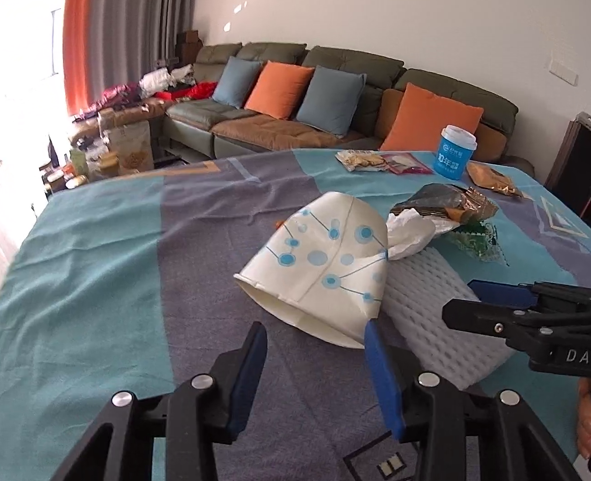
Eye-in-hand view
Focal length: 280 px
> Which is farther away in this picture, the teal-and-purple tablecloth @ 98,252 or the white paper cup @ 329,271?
Checking the teal-and-purple tablecloth @ 98,252 against the white paper cup @ 329,271, the farther from the camera turns out to be the teal-and-purple tablecloth.
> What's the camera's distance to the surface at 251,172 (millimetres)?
Relative to the camera, the surface at 251,172 sits at a depth of 316 millimetres.
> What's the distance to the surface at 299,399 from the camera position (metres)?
In camera coordinates, the surface at 299,399 has a depth of 0.130 metres.
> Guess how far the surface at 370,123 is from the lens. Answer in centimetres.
The surface at 370,123 has a depth from the camera of 153.1 centimetres.
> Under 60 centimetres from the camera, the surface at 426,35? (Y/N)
N.
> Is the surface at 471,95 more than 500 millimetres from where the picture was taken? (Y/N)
Y.
